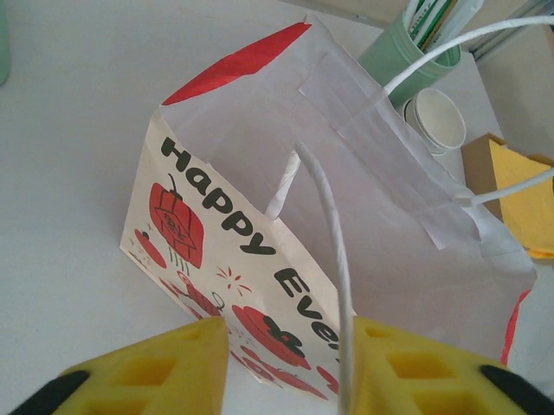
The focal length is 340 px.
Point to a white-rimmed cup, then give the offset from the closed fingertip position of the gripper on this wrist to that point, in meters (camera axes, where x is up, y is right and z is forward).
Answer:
(437, 117), offset (0.150, 0.204, 0.341)

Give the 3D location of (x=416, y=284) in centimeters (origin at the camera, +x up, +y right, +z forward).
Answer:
(-6.2, 11.2, 27.4)

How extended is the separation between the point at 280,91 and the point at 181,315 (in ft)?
0.826

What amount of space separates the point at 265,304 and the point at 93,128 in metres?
0.316

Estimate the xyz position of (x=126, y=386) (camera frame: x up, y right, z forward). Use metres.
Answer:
(-0.034, -0.029, 0.064)

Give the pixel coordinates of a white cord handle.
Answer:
[340, 251]

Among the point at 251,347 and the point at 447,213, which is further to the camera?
the point at 251,347

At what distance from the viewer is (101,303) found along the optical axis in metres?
0.327

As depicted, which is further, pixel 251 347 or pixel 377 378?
pixel 251 347

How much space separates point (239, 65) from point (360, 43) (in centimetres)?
55.0

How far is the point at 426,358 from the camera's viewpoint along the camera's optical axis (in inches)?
2.80

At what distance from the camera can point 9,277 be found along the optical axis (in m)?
0.303

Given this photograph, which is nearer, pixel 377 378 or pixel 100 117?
pixel 377 378

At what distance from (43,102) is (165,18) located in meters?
0.203

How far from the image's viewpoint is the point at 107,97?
393 millimetres

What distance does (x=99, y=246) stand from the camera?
34.1 centimetres

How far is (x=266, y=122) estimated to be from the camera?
0.257 metres

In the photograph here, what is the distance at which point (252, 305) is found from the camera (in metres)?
0.183

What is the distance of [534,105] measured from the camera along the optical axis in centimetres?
74.7
